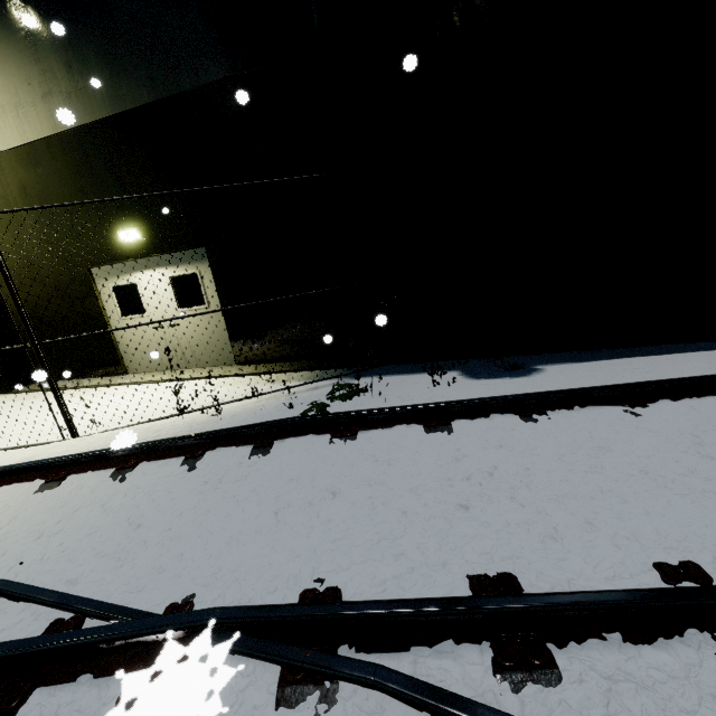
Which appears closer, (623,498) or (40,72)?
(623,498)

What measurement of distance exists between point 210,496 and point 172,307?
588cm

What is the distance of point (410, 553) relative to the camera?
81.4 inches

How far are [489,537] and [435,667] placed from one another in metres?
0.78

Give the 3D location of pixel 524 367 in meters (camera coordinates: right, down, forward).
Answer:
(2.44, 0.14, 5.26)

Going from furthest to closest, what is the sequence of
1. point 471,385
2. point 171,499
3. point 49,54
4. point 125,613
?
point 49,54 > point 471,385 > point 171,499 > point 125,613

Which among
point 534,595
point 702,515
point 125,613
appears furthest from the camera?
point 702,515

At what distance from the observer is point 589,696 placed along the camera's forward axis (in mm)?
1347

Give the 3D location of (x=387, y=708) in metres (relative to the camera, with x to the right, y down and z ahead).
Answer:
(0.12, 1.39, 1.42)

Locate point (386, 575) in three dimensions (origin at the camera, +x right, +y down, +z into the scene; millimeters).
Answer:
(156, 1190, 1957)

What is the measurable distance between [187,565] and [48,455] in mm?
3297

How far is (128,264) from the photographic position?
7.60 meters

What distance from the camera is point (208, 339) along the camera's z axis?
7.73 m

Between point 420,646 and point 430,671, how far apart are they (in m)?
0.10

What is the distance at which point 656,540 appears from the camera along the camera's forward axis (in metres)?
1.93

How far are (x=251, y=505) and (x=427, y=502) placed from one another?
4.46ft

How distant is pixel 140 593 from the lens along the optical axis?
2113mm

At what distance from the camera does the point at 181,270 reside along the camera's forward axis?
7352 millimetres

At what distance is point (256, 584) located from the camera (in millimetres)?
2041

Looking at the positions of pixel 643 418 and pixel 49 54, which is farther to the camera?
pixel 49 54

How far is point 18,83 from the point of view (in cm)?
680

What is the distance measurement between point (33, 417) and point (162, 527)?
6131 mm

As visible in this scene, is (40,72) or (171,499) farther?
(40,72)
